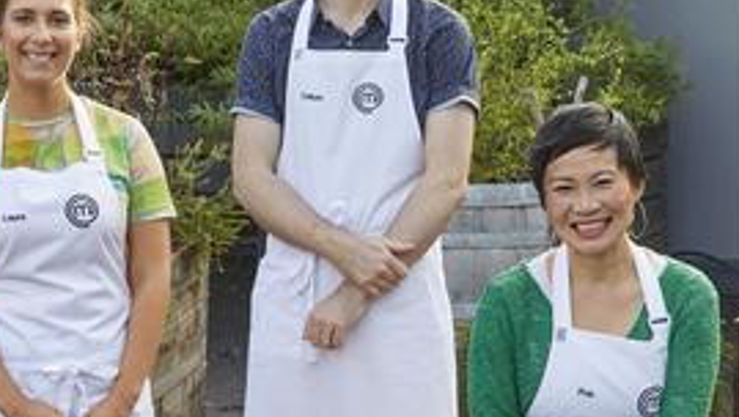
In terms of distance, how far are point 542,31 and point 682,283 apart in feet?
12.6

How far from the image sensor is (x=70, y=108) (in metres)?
4.38

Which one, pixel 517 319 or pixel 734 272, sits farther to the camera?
pixel 734 272

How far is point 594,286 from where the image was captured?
420 cm

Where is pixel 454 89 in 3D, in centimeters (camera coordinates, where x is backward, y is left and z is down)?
(-487, -16, -23)

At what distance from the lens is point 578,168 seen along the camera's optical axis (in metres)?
4.14

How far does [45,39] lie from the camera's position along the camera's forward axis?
4297 mm

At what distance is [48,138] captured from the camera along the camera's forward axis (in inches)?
170

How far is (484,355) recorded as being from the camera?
4173 millimetres

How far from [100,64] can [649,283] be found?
405cm

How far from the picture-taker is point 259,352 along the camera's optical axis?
16.1 feet

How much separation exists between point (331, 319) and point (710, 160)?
20.6 feet

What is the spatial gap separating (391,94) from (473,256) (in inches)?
58.2

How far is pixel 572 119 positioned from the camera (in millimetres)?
4188

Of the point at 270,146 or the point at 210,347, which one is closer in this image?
the point at 270,146

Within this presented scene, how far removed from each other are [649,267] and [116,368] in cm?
91

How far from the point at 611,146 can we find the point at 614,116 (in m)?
0.07

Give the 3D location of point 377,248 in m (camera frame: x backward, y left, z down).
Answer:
(-4.78, -0.02, 0.07)

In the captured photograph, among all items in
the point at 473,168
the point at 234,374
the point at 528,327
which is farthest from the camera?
the point at 234,374

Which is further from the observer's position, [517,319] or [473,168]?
[473,168]

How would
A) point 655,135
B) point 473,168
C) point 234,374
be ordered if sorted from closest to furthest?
point 473,168 < point 234,374 < point 655,135

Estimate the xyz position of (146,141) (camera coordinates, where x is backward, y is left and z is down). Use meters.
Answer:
(-4.44, 0.39, -0.12)

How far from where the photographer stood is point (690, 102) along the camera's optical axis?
10888 mm
